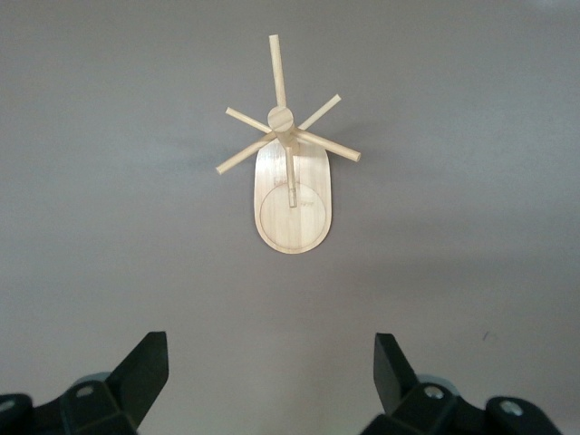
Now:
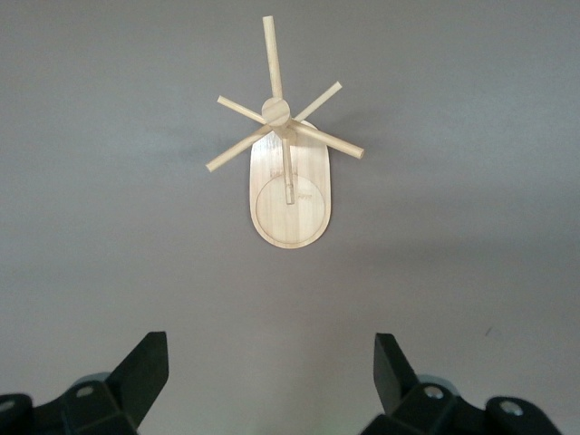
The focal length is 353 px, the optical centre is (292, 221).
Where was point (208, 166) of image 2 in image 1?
[218, 169]
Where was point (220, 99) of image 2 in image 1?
[228, 110]
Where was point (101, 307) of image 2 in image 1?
[108, 310]
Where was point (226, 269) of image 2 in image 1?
[230, 274]
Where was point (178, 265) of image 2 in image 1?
[184, 270]
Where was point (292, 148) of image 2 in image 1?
[294, 158]
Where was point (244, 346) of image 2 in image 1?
[247, 350]
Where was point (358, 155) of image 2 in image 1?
[355, 158]
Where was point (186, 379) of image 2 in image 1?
[190, 382]
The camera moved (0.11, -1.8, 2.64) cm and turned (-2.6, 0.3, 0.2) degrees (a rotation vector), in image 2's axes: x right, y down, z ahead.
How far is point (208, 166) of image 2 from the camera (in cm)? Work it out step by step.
Match in image 1: (218, 169)
Lens distortion: small
With the camera's turn undone = (218, 169) rotated by (2.6, -0.3, -0.2) degrees = (215, 153)
Disparity in y = 153 - 166 = -13 px
Pixels from centre = 153 - 221 = -68 px
Depth = (focal length · move down - pixels from centre · move ahead) / disparity = (353 · (-1.8) - (-68) · 2.64) / (-13) = (-635.4 - (-179.52)) / (-13) = -455.88 / (-13) = 35.1 cm
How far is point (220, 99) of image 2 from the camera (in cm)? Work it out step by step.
Match in image 1: (228, 110)
Lens distortion: small
With the camera's turn undone = (228, 110) rotated by (2.6, -0.3, -0.2) degrees = (225, 92)
Disparity in y = 92 - 99 = -7 px, too small to triangulate
Depth ≈ 43.9 cm
